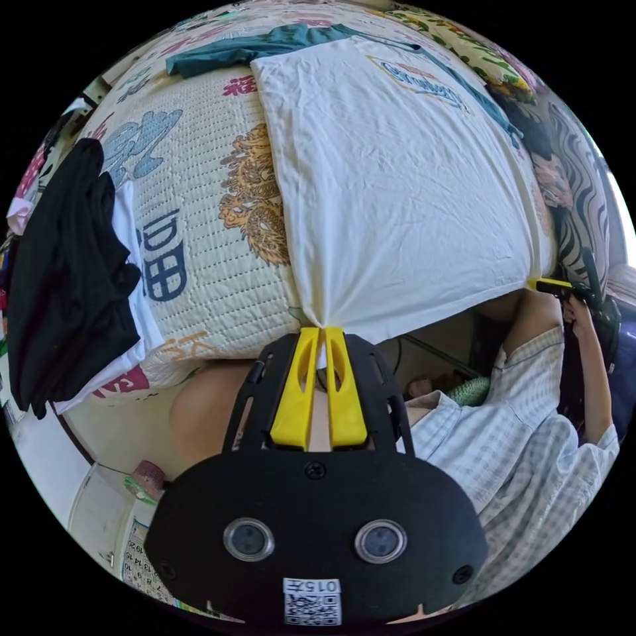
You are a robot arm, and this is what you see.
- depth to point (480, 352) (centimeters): 92.2
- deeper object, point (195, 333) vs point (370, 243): point (370, 243)
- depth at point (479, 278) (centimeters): 20.4
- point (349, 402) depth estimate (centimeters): 7.3
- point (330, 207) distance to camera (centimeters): 14.1
